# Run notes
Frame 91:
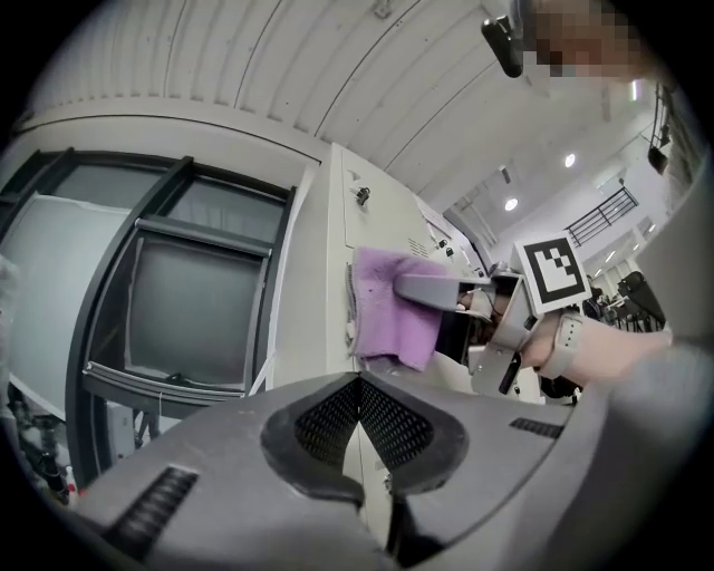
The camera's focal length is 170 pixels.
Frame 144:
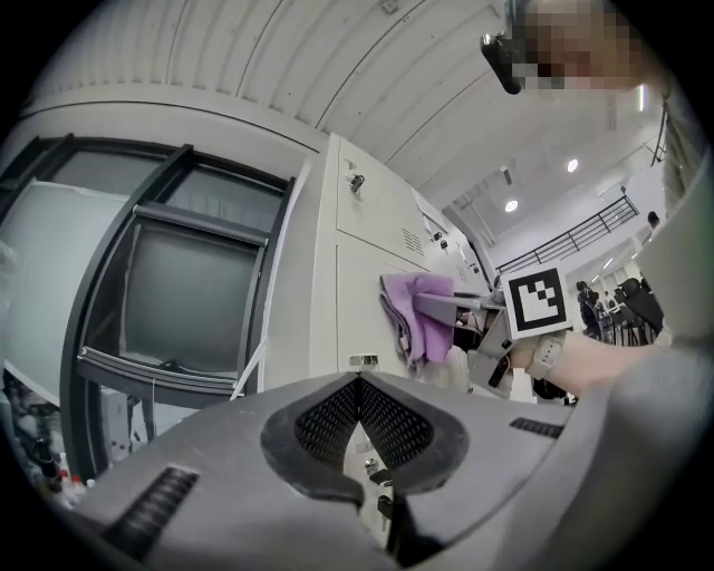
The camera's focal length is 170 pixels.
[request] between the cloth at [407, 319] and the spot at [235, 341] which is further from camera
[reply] the spot at [235, 341]
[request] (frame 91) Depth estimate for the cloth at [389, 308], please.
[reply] approx. 191 mm
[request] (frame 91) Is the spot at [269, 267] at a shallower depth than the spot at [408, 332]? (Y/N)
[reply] N
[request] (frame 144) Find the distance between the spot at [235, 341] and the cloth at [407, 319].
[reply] approx. 863 mm
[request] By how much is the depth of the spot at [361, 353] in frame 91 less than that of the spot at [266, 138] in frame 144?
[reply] 736 mm
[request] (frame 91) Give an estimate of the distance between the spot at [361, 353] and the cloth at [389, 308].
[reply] approx. 59 mm
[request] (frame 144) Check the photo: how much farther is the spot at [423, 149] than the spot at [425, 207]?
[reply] approx. 703 mm
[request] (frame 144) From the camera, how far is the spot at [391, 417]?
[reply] approx. 76 mm
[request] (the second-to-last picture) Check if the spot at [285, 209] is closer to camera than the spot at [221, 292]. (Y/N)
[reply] N
